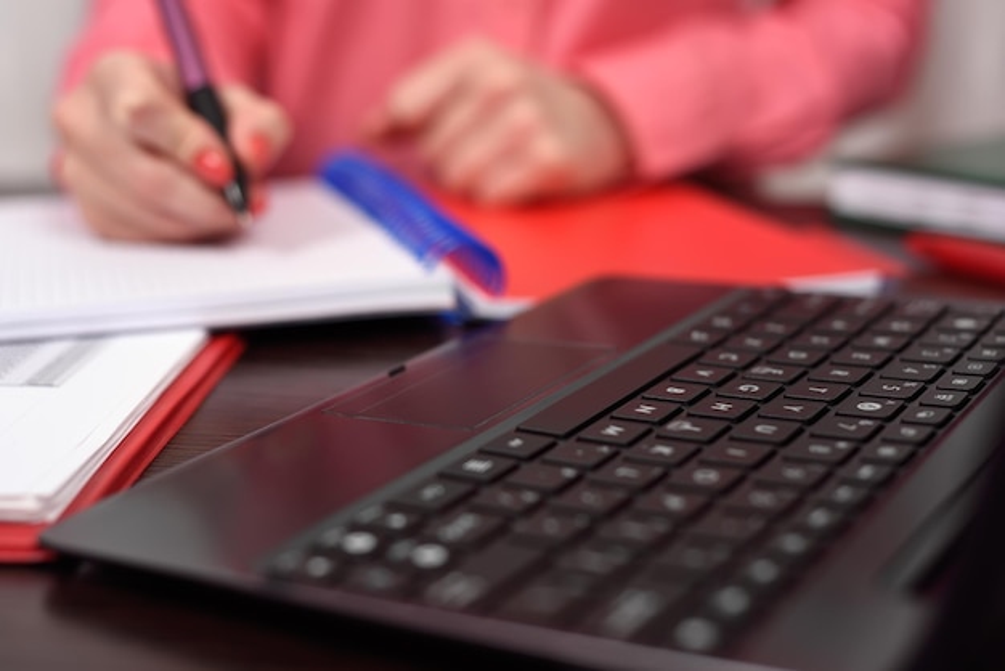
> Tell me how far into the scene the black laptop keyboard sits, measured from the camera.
47.3 centimetres.
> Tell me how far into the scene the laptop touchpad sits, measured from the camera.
56.3 centimetres.
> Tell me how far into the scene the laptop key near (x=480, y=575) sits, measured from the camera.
43.4 centimetres.
